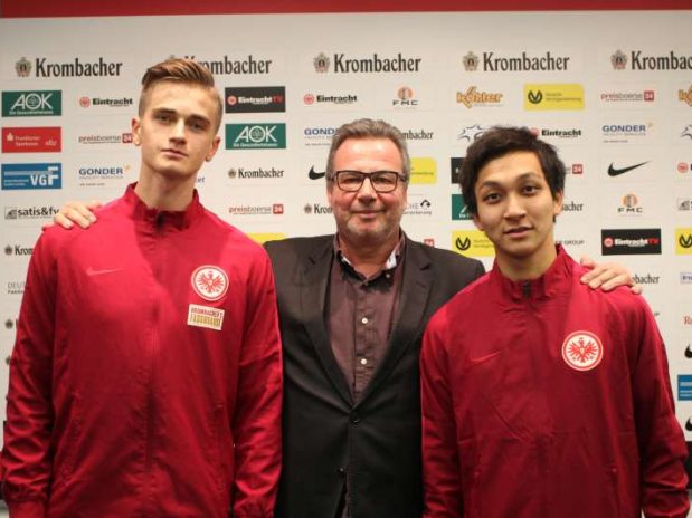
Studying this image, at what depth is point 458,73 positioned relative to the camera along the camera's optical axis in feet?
10.2

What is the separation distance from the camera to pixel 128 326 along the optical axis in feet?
5.24

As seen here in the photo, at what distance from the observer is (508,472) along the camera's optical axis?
158 cm

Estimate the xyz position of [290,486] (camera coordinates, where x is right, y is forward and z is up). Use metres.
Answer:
(-0.16, 1.82, -0.65)

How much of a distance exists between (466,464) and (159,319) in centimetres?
89

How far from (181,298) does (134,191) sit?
359 mm

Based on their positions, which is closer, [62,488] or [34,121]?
[62,488]

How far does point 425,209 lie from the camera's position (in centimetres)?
308

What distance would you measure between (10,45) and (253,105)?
124 centimetres

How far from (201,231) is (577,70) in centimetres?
219

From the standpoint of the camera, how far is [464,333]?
171 cm

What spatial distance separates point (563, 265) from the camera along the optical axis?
1696 millimetres

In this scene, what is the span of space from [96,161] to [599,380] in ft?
8.30

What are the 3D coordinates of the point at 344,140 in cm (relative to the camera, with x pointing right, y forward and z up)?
(0, 203, 38)

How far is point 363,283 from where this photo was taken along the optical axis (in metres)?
1.96

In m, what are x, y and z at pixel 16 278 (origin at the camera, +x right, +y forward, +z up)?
(-1.59, 3.09, -0.09)

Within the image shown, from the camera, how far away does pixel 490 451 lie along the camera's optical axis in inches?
63.1

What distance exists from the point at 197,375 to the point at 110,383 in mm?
210

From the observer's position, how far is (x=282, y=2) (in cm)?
311

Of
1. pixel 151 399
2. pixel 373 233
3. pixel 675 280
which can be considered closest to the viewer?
pixel 151 399

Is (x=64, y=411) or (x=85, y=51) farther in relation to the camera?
(x=85, y=51)

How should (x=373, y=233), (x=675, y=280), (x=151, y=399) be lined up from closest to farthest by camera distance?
(x=151, y=399), (x=373, y=233), (x=675, y=280)

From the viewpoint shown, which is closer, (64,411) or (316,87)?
(64,411)
